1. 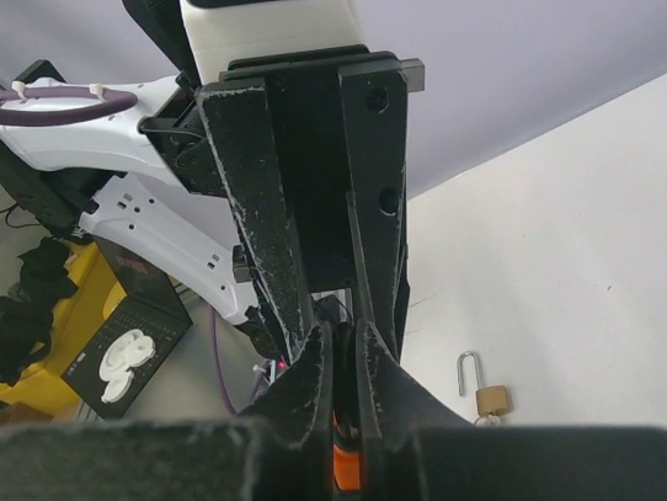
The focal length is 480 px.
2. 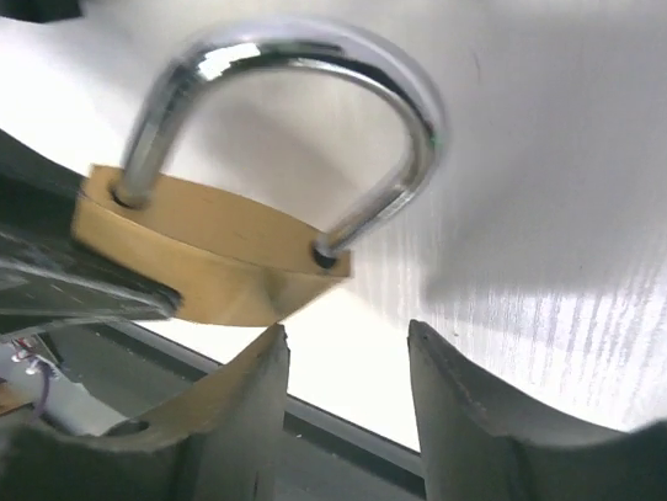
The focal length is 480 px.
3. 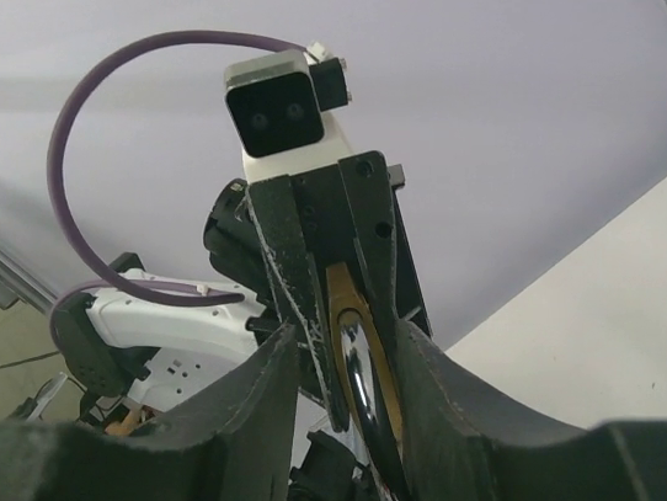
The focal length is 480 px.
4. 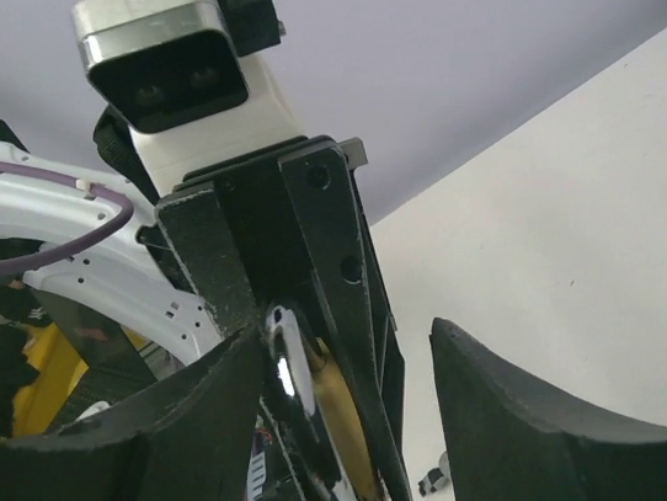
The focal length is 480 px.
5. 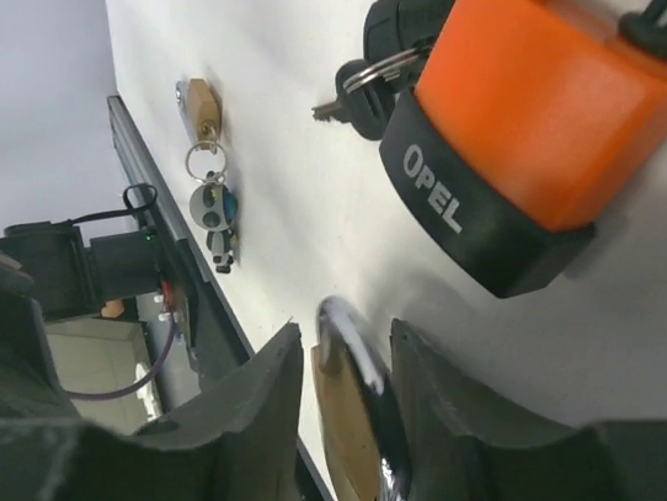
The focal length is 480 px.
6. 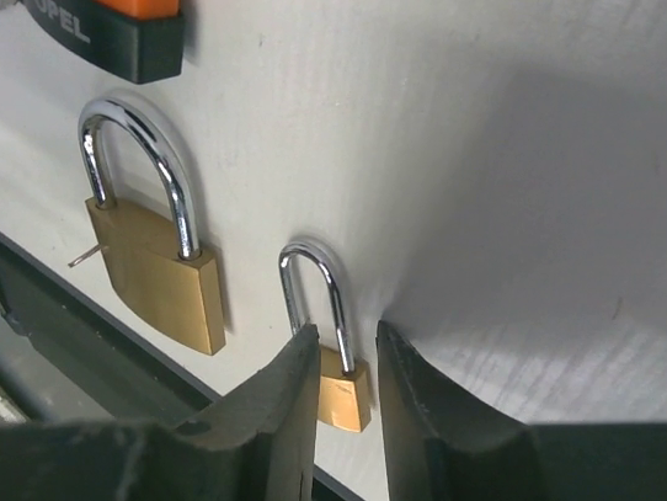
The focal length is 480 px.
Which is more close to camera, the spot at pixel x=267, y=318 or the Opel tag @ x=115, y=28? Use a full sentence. In the depth comparison of the spot at pixel x=267, y=318 and the Opel tag @ x=115, y=28, the closer one is the Opel tag @ x=115, y=28.
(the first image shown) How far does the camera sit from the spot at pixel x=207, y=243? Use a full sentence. Looking through the camera, the spot at pixel x=207, y=243 is about 51.5 centimeters away.
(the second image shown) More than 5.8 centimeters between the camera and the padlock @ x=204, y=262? Yes
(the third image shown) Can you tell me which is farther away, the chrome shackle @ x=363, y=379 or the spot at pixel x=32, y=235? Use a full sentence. Between the spot at pixel x=32, y=235 and the chrome shackle @ x=363, y=379, the one that lies farther from the camera is the spot at pixel x=32, y=235.
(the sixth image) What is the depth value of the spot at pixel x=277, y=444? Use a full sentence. The z-distance from the camera to the spot at pixel x=277, y=444 is 6.0 centimeters.
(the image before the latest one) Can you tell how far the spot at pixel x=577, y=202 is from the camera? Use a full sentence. The camera is separated from the spot at pixel x=577, y=202 by 7.2 centimeters.
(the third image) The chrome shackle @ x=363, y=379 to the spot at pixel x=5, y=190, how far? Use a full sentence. In the real scene, the chrome shackle @ x=363, y=379 and the spot at pixel x=5, y=190 are separated by 81.1 centimeters, point to point.
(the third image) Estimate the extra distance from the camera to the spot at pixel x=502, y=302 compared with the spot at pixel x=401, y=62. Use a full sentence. The extra depth of the spot at pixel x=502, y=302 over the spot at pixel x=401, y=62 is 11.5 centimeters.
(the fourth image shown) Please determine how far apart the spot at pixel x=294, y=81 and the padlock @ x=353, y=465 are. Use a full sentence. The actual distance between the spot at pixel x=294, y=81 and the padlock @ x=353, y=465 is close to 63.0 centimeters.
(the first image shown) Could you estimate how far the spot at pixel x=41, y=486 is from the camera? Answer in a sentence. The distance from the camera to the spot at pixel x=41, y=486 comes out to 3.1 centimeters.
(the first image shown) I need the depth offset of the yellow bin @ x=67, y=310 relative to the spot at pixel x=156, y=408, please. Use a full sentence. Compared with the spot at pixel x=156, y=408, the yellow bin @ x=67, y=310 is farther from the lens by 162.2 centimeters.
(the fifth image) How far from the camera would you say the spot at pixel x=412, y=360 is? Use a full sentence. From the lens, the spot at pixel x=412, y=360 is about 11.8 centimeters away.
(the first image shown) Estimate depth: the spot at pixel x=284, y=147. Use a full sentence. The spot at pixel x=284, y=147 has a depth from the camera of 17.2 centimeters.
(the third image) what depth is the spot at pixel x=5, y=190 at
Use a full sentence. From the lens, the spot at pixel x=5, y=190 is about 75.8 centimeters away.
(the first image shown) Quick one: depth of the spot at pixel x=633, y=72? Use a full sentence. The spot at pixel x=633, y=72 has a depth from the camera of 70.8 centimeters.
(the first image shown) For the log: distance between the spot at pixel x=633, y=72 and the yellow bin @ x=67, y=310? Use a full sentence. The spot at pixel x=633, y=72 and the yellow bin @ x=67, y=310 sit about 249.1 centimeters from each other.
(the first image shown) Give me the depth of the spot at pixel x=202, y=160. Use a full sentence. From the lens, the spot at pixel x=202, y=160 is about 28.8 centimeters away.
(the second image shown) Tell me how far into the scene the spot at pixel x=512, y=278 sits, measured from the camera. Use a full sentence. The distance from the camera to the spot at pixel x=512, y=278 is 12.9 centimeters.
